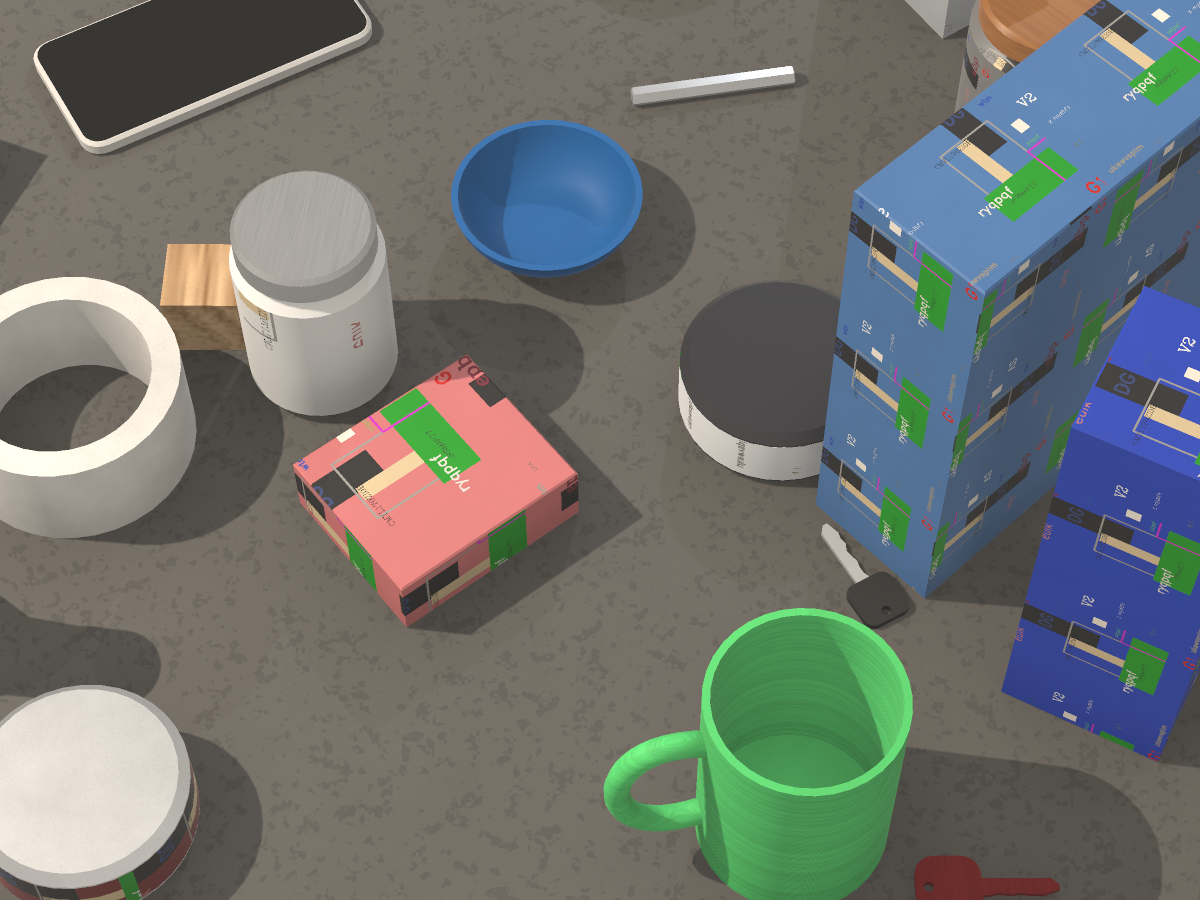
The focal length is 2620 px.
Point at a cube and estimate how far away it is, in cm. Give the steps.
Pixel: (201, 298)
Opposite edges: (203, 244), (203, 349)
Apparent size = 349 - 244 = 105 px
Physical size ≈ 4.6 cm
Distance from the camera = focal length · physical size / apparent size = 2620 · 4.6 / 105 = 114.8 cm
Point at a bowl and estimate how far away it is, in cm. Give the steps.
Pixel: (546, 197)
Opposite edges: (451, 199), (641, 199)
Apparent size = 641 - 451 = 190 px
Physical size ≈ 8.4 cm
Distance from the camera = focal length · physical size / apparent size = 2620 · 8.4 / 190 = 115.8 cm
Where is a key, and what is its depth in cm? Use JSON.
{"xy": [867, 587], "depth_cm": 107.2}
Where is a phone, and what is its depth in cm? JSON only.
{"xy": [186, 60], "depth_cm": 122.1}
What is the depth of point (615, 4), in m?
1.250
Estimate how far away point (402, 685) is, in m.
1.052
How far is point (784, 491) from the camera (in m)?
1.101
